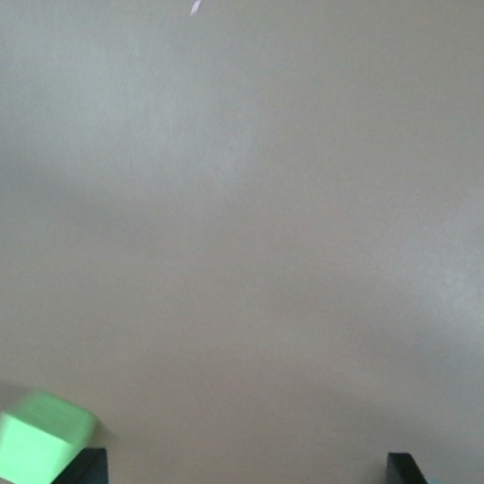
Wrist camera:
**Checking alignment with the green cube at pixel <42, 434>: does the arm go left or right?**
left

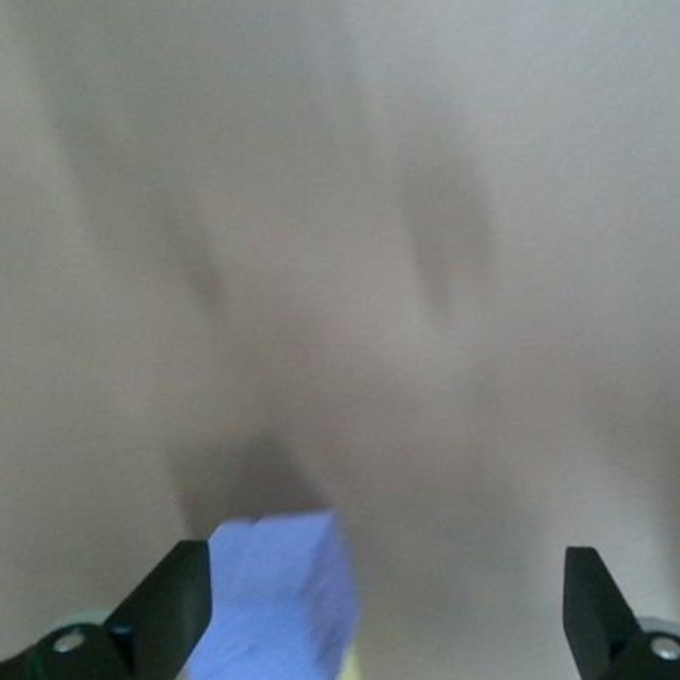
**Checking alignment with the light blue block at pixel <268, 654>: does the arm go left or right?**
left

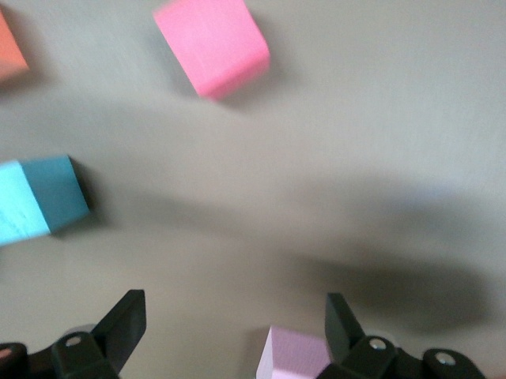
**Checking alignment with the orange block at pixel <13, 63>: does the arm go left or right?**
left

